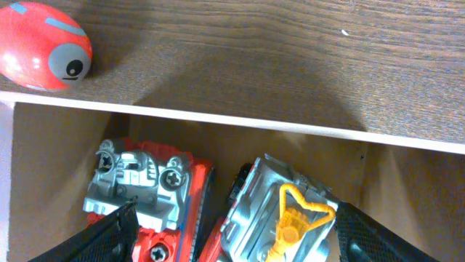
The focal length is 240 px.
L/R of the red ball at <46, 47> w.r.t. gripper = left
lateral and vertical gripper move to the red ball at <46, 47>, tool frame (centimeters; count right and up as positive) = (-12.4, 5.7)
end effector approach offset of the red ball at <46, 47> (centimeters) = 9.2
